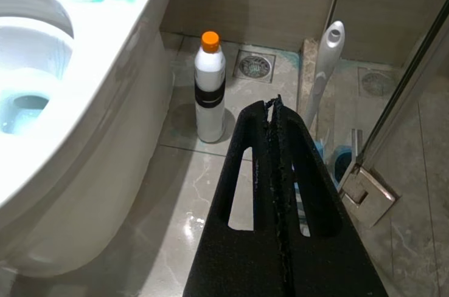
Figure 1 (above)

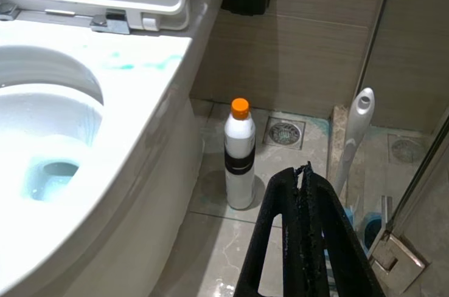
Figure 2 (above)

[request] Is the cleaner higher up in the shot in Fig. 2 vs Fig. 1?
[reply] no
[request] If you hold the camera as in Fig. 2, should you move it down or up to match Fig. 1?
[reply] down
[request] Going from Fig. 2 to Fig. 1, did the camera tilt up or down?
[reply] down
